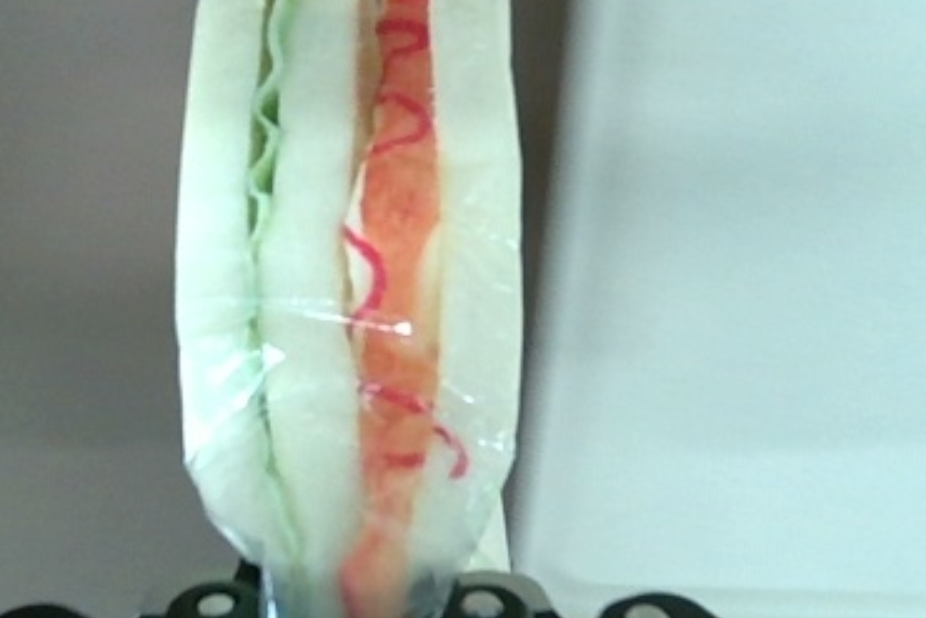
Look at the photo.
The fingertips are 13.4 cm off the table.
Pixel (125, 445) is 0.0 cm above the table.
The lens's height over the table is 26.5 cm.
